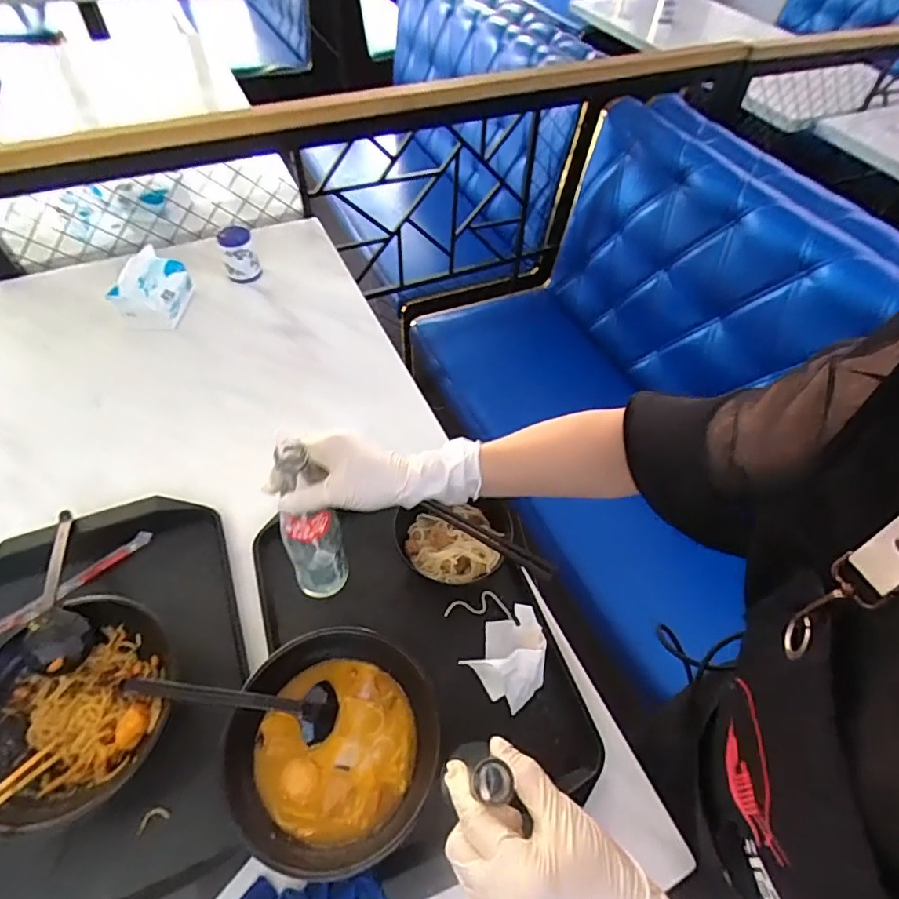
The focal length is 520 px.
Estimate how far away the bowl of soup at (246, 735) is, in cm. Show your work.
Edges: (335, 626), (333, 879)
Actual span ≈ 23.9 cm
Span in pixels = √((335 − 333)² + (879 − 626)²) = 253 px
Depth = focal length × actual span / span in pixels = 520 × 23.9 / 253 = 49.1 cm
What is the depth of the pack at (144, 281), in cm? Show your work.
Edges: (178, 260), (137, 326)
Actual span ≈ 12.8 cm
Span in pixels = √((178 − 137)² + (326 − 260)²) = 78 px
Depth = focal length × actual span / span in pixels = 520 × 12.8 / 78 = 85.3 cm
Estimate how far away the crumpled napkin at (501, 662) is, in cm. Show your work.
Edges: (461, 664), (531, 606)
Actual span ≈ 9.9 cm
Span in pixels = √((531 − 461)² + (664 − 606)²) = 91 px
Depth = focal length × actual span / span in pixels = 520 × 9.9 / 91 = 56.6 cm
